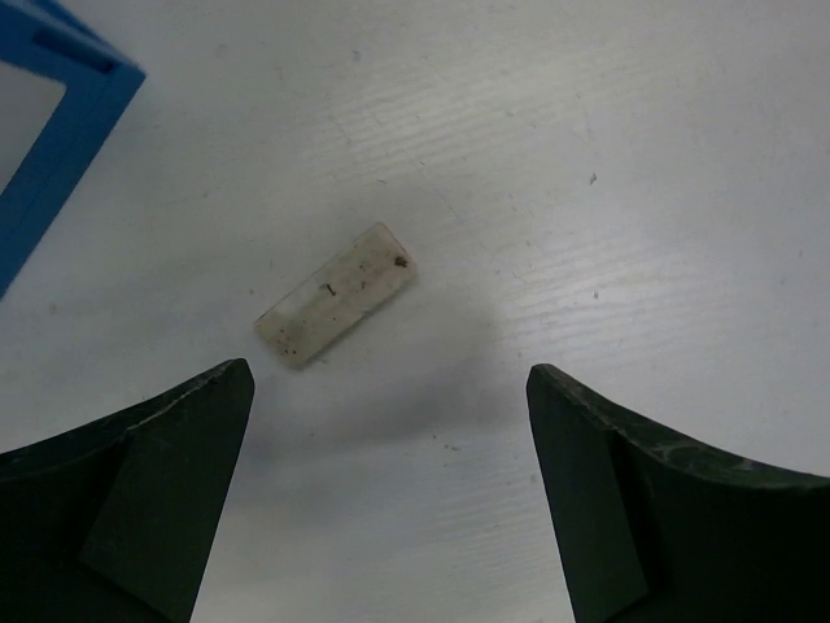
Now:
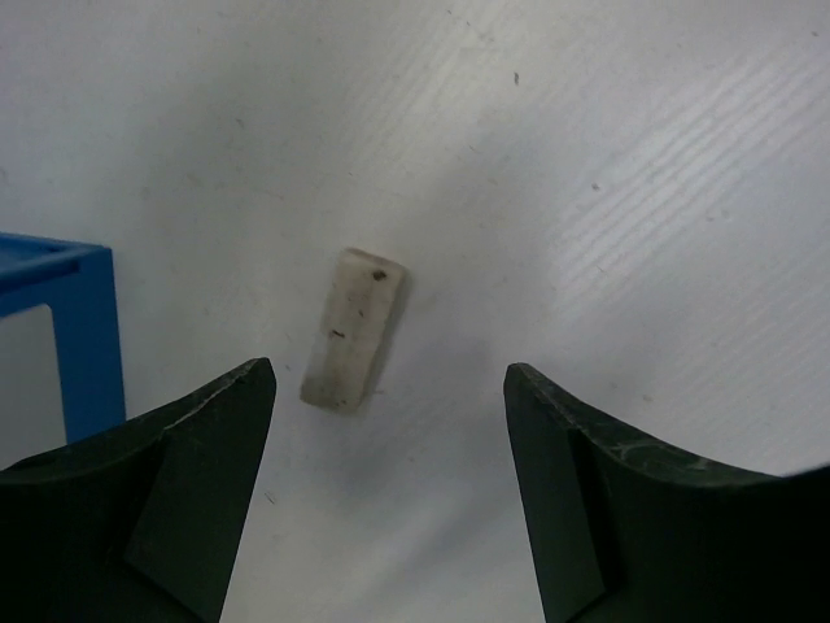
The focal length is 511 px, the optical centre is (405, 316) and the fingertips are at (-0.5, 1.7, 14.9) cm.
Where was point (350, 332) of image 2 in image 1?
[342, 295]
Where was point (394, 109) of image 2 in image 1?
[490, 138]
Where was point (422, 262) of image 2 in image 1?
[435, 273]
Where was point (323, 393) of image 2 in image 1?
[279, 334]
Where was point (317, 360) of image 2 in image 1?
[294, 301]
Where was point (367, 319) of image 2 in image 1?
[364, 292]
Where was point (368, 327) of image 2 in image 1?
[360, 299]
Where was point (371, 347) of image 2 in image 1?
[351, 318]
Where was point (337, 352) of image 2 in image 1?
[319, 305]
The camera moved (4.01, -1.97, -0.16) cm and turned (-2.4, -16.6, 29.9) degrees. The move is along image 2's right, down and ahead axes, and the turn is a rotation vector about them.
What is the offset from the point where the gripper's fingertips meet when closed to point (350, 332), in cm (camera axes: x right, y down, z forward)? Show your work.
Match in image 1: (342, 295)
Lens distortion: small
Corrected for the turn = (342, 295) rotated by (2.4, 16.6, -29.9) degrees = (477, 270)
Shift in x = 477 - 350 = 127 px
Pixels from centre = 477 - 405 = 72 px
Depth = (focal length * move right - pixels from centre * move ahead) / shift = (511 * 4.01 - 72 * (-0.16)) / 127 = (2049.11 - (-11.52)) / 127 = 2060.63 / 127 = 16.2 cm
Right of the camera = (x - centre x) * depth / focal length = (350 - 405) * 16.2 / 511 = -1.7 cm
Down from the camera = (y - centre y) * depth / focal length = (332 - 316) * 16.2 / 511 = 0.5 cm
Offset = (right, down, depth) - fingertips = (-1.7, 0.5, 16.2) - (-0.5, 1.7, 14.9) = (-1.2, -1.2, 1.3) cm
Between the fingers? no
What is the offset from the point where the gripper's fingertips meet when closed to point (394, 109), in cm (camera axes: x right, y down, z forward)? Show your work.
Match in image 1: (490, 138)
Lens distortion: small
Corrected for the turn = (490, 138) rotated by (2.4, 16.6, -29.9) degrees = (530, 42)
Shift in x = 530 - 394 = 136 px
Pixels from centre = 530 - 405 = 125 px
Depth = (focal length * move right - pixels from centre * move ahead) / shift = (511 * 4.01 - 125 * (-0.16)) / 136 = (2049.11 - (-20)) / 136 = 2069.11 / 136 = 15.2 cm
Right of the camera = (x - centre x) * depth / focal length = (394 - 405) * 15.2 / 511 = -0.3 cm
Down from the camera = (y - centre y) * depth / focal length = (109 - 316) * 15.2 / 511 = -6.2 cm
Offset = (right, down, depth) - fingertips = (-0.3, -6.2, 15.2) - (-0.5, 1.7, 14.9) = (0.2, -7.9, 0.3) cm
Between the fingers? no
